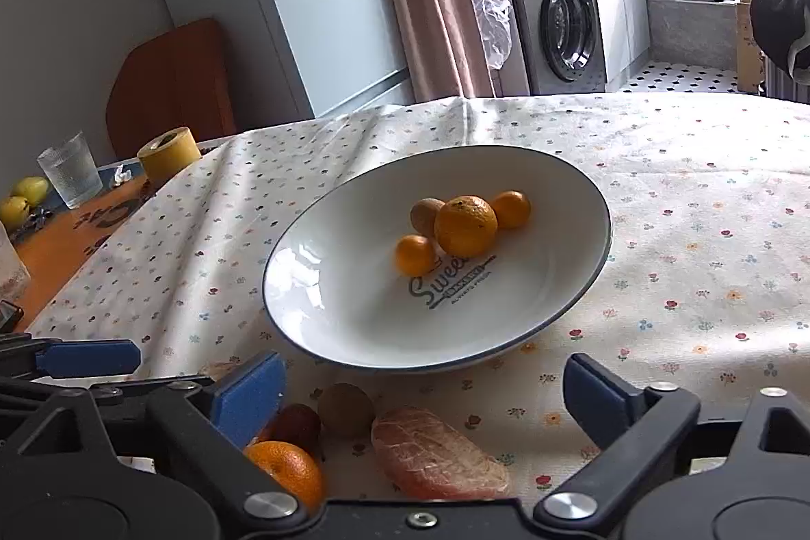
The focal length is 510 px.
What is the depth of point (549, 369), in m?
0.244
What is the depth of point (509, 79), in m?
1.638
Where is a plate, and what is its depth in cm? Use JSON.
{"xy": [338, 278], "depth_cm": 33.0}
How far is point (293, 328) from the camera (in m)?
0.263
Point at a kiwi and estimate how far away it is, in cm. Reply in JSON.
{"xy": [345, 408], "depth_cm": 23.3}
